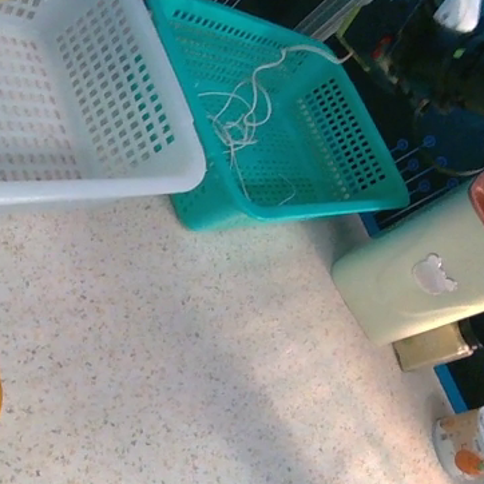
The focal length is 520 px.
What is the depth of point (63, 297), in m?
0.393
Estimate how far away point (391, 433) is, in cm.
58.0
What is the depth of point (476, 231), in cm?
53.7
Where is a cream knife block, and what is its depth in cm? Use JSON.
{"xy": [443, 269], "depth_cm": 56.8}
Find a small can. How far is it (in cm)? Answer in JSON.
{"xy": [473, 441], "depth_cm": 59.6}
